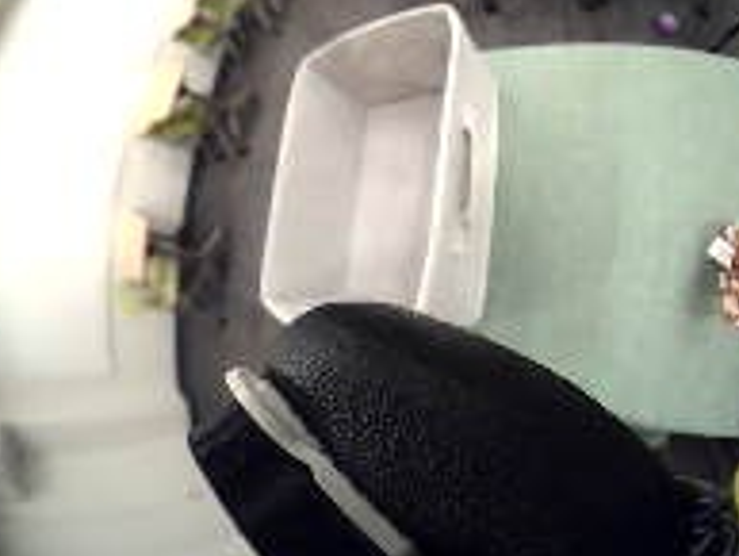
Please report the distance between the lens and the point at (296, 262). 417 millimeters
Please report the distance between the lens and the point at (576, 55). 272 millimeters
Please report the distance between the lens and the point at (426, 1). 1044 millimeters
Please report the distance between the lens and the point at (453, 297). 293 millimeters
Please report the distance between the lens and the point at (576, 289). 307 millimeters
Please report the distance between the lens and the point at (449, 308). 291 millimeters
